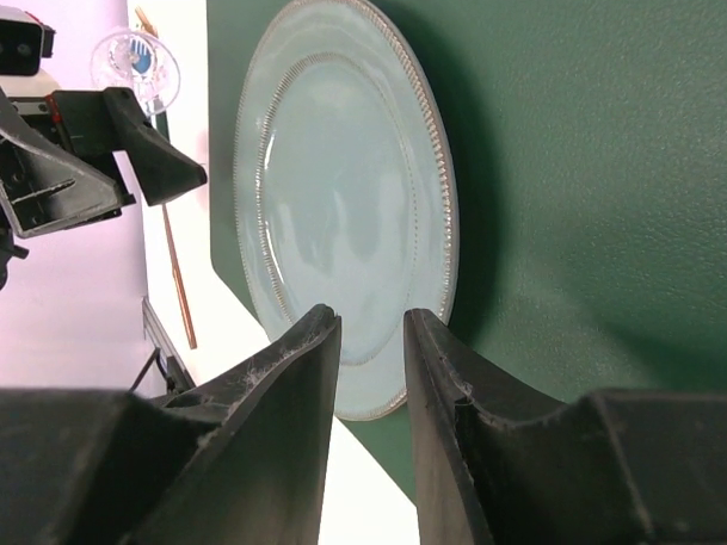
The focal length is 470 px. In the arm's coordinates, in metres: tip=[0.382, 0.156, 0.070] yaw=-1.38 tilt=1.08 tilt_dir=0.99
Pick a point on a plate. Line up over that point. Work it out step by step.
Plate: at (346, 175)
Going straight down, the gripper lands at: (490, 285)
Offset right in the picture ≈ -0.092 m
Offset up in the picture ≈ 0.038 m
Picture right, in the arm's axes = (cos(yaw), sin(yaw)) = (cos(-1.38), sin(-1.38)) = (0.190, -0.982)
Picture up, in the arm's axes = (-sin(yaw), cos(yaw)) = (0.982, 0.190)
Move = offset right × picture right + offset up × picture up = -0.092 × (0.190, -0.982) + 0.038 × (0.982, 0.190) = (0.020, 0.098) m
Goal = tip + move = (0.382, 0.156) + (0.020, 0.098) = (0.402, 0.254) m
Distance to move = √(0.020² + 0.098²) = 0.100 m
Lined up already (within 0.02 m)? 0.100 ≥ 0.02, so no
